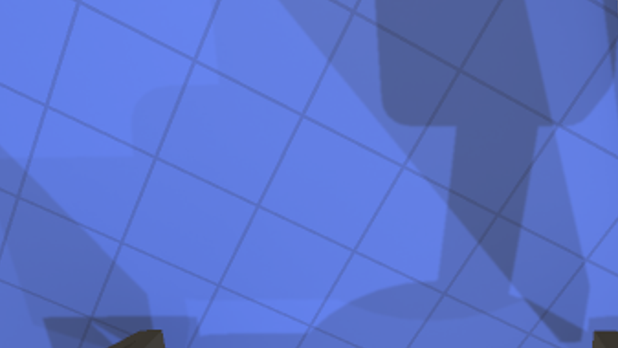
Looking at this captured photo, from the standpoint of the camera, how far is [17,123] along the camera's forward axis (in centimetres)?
11.4

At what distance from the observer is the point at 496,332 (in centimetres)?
11.3

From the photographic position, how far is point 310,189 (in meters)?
0.108

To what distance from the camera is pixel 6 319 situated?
0.437 feet

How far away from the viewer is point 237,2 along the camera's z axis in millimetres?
97

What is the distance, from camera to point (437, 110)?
9.8cm

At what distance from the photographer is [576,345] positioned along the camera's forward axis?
0.365 ft

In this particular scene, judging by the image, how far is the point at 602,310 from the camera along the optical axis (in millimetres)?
107
